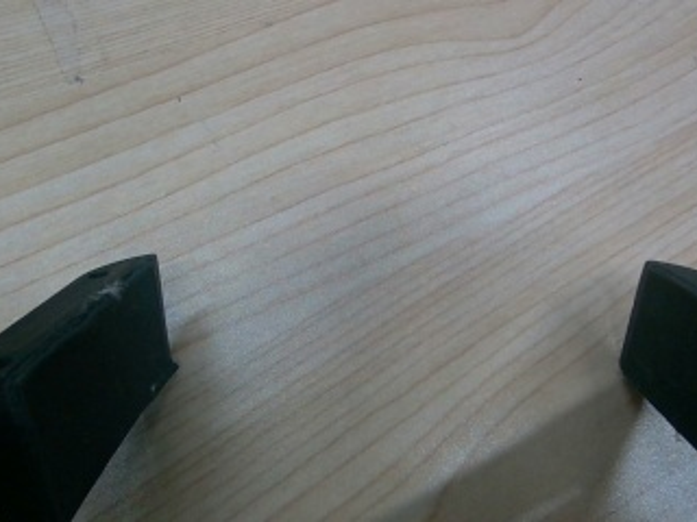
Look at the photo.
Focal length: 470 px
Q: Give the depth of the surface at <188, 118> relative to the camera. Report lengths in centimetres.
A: About 12.2 cm.
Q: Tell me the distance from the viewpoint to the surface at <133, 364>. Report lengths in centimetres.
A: About 7.4 cm.
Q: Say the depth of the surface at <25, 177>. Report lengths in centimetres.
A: About 11.4 cm.
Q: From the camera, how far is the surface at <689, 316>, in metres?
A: About 0.071 m.
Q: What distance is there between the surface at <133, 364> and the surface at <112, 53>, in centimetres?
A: About 10.0 cm.
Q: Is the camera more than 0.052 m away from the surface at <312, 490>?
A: Yes.
